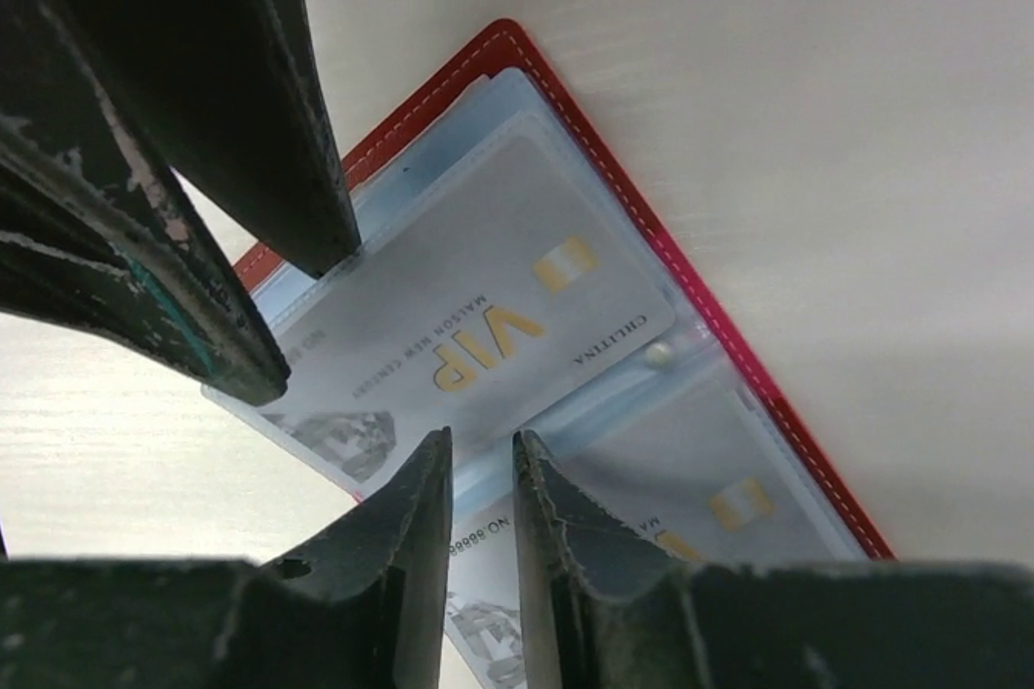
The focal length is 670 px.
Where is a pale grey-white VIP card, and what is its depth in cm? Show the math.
Location: (497, 302)
Edge pixels: (316, 462), (600, 212)
Size in the image = √((600 - 316)² + (462 - 212)²) = 378 px
True size ≈ 9.3 cm
Depth = focal length · true size / size in the image = 670 · 9.3 / 378 = 16.5 cm
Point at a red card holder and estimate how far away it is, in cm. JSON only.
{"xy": [502, 49], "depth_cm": 14.6}
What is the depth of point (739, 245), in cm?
14.1
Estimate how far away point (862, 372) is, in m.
0.138
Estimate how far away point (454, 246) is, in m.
0.150
